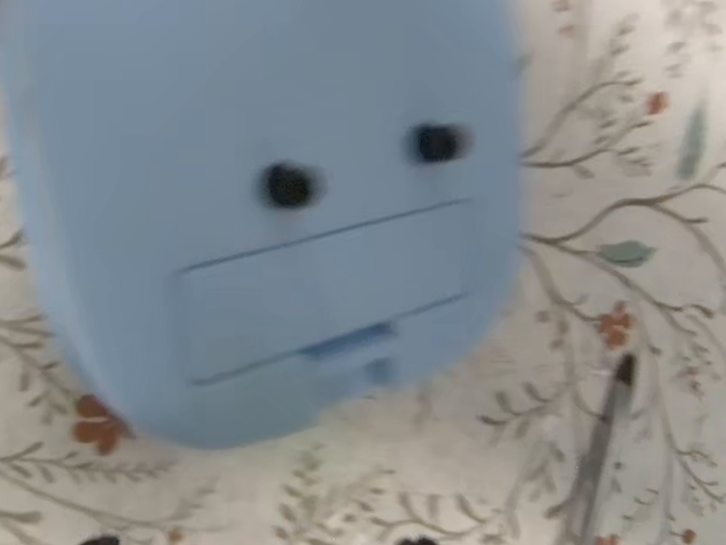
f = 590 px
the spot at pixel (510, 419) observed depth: 0.195 metres.
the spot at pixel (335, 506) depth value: 0.161 metres.
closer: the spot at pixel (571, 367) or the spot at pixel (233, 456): The spot at pixel (233, 456).
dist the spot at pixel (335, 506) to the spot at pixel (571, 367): 0.092 metres.
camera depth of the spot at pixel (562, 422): 0.209 metres.
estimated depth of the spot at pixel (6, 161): 0.104 metres.
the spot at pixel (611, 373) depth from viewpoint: 0.220 metres.
